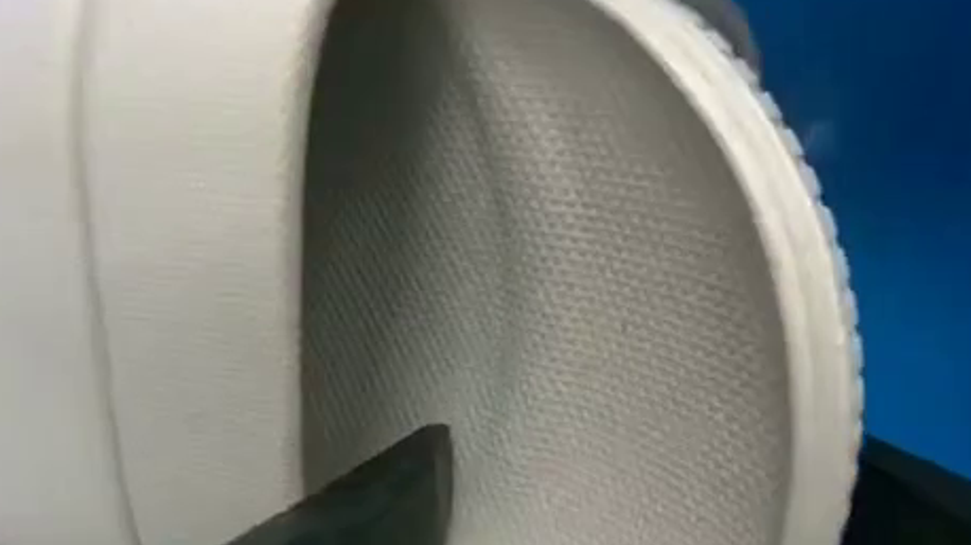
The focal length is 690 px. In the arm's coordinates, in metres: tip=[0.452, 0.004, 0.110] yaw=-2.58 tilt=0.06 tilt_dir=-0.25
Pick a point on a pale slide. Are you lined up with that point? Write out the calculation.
Pale slide: at (584, 312)
Going straight down, the gripper lands at: (624, 451)
Error right in the picture ~ -0.006 m
Error up in the picture ~ 0.025 m
Picture right, in the arm's axes = (cos(yaw), sin(yaw)) = (cos(-2.58), sin(-2.58)) = (-0.846, -0.533)
Picture up, in the arm's axes = (-sin(yaw), cos(yaw)) = (0.533, -0.846)
Move = error right * picture right + error up * picture up = -0.006 * (-0.846, -0.533) + 0.025 * (0.533, -0.846) = (0.018, -0.018) m
Goal = tip + move = (0.452, 0.004) + (0.018, -0.018) = (0.470, -0.014) m
Distance to move = sqrt(0.018**2 + (-0.018)**2) = 0.025 m
Lined up (within 0.02 m)? 0.025 >= 0.02, so no
